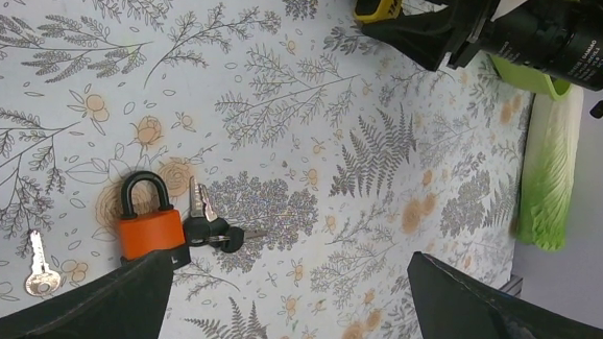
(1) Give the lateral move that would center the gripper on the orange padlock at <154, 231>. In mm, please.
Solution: 94 millimetres to the left
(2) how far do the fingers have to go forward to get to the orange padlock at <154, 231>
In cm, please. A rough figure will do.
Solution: 8 centimetres
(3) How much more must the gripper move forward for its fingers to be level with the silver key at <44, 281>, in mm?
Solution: 48 millimetres
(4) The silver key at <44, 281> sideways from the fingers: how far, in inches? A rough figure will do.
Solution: 6 inches to the left
